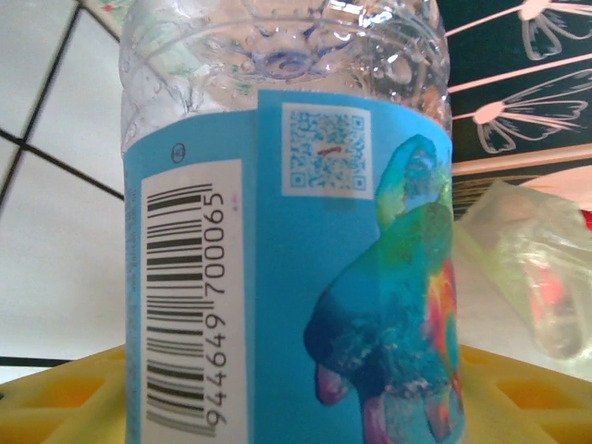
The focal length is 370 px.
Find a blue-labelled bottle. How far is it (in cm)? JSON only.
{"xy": [287, 122], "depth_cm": 6.0}
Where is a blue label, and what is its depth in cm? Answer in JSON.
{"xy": [348, 314], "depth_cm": 5.7}
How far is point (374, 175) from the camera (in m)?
0.061
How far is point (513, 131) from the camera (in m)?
0.485
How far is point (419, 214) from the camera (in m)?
0.063
